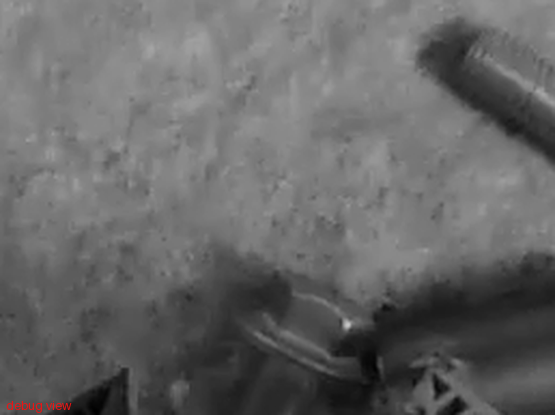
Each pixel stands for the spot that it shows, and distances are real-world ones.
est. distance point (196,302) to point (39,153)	2.6 cm
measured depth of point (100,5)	11.4 cm
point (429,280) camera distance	11.9 cm
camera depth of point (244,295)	11.8 cm
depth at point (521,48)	11.7 cm
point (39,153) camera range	11.5 cm
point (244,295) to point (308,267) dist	0.9 cm
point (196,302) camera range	11.8 cm
